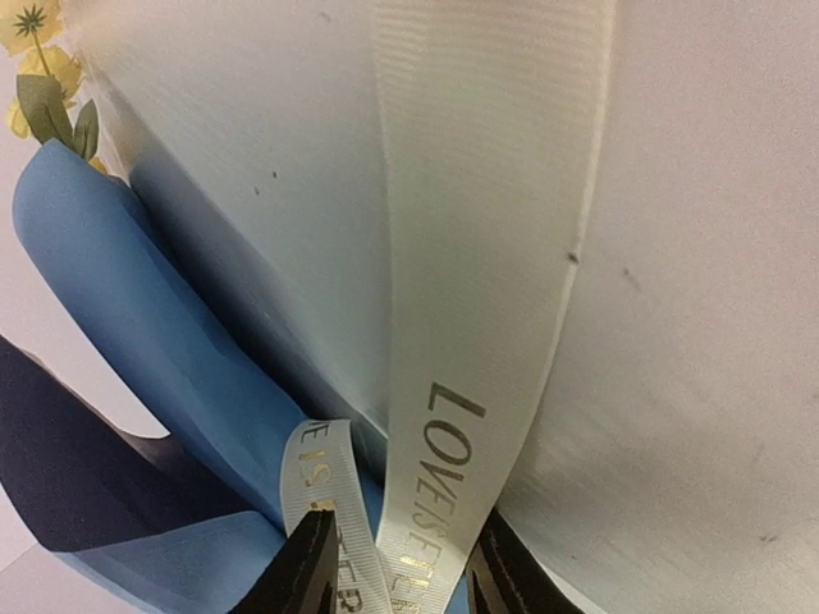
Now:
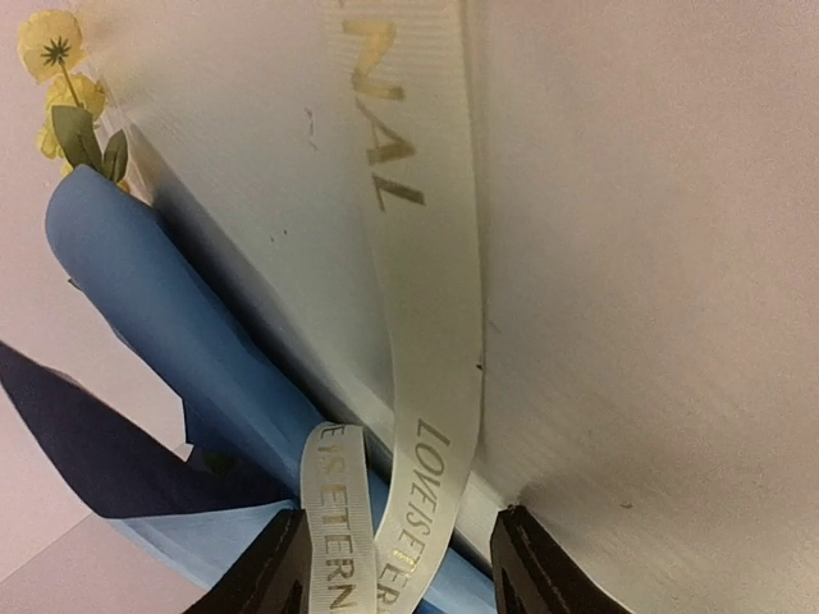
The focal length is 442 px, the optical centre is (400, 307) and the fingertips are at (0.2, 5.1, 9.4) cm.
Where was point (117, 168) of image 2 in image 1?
[88, 143]
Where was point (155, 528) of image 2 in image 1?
[116, 560]
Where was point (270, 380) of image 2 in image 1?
[245, 383]
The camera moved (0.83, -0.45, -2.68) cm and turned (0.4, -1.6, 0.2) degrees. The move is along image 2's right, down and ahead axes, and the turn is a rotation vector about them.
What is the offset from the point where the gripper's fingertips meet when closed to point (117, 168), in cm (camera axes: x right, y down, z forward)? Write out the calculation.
In image 1: (88, 143)
Lens distortion: too large to triangulate
Depth by eye: about 19.4 cm
Right of the camera: about -15.1 cm
Down from the camera: about -7.4 cm
From the fingertips = (right, down, depth) - fingertips = (-15.1, -7.4, 19.4) - (0.2, 5.1, 9.4) = (-15.3, -12.5, 10.0) cm
Would the fingertips close on that exact spot? no
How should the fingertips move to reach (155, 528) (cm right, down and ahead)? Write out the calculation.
In image 1: (116, 560)
Lens distortion: too large to triangulate
Depth by eye: about 9.8 cm
Right of the camera: about -6.7 cm
Down from the camera: about 6.0 cm
From the fingertips = (right, down, depth) - fingertips = (-6.7, 6.0, 9.8) - (0.2, 5.1, 9.4) = (-6.9, 0.9, 0.4) cm
Would the fingertips close on that exact spot? no
